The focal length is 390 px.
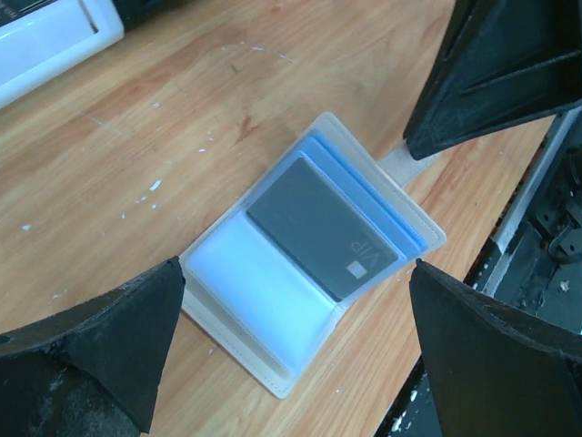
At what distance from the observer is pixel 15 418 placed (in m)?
0.06

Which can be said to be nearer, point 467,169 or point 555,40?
point 555,40

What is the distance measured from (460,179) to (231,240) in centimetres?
21.6

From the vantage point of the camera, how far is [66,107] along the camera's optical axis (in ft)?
0.76

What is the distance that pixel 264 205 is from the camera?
24.3cm

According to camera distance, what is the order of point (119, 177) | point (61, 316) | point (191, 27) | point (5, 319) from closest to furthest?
point (61, 316) → point (5, 319) → point (119, 177) → point (191, 27)

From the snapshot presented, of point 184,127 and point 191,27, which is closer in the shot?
point 184,127

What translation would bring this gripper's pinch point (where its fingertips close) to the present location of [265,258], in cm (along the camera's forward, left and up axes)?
(10.1, 1.8, -0.6)

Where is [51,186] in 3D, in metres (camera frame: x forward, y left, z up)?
(0.219, 0.132, 0.018)

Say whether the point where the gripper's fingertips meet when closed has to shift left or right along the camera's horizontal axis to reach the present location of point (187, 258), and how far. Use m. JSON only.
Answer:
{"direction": "left", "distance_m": 0.064}

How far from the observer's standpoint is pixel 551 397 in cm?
6.6

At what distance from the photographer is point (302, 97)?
30.0 centimetres

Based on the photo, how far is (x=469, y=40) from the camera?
6.57 inches

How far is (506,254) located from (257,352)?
0.795ft

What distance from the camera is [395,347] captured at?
27.5cm

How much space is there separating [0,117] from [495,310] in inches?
10.07

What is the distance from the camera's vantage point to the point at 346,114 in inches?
12.29

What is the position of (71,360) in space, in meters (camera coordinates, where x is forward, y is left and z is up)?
(0.075, 0.042, -0.027)

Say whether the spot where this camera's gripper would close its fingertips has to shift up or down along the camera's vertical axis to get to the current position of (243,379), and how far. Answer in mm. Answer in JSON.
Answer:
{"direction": "down", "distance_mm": 76}

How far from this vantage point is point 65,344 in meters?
0.07

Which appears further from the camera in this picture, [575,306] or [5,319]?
[575,306]

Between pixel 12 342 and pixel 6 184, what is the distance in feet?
0.57

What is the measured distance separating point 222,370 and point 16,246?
0.420 ft

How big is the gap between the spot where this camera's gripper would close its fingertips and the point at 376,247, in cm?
8.9

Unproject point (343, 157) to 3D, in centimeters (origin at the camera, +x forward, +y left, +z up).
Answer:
(21.3, -2.8, 3.3)

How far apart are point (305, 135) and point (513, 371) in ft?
0.53

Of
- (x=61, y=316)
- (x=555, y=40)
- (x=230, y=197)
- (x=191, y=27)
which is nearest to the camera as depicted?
(x=61, y=316)
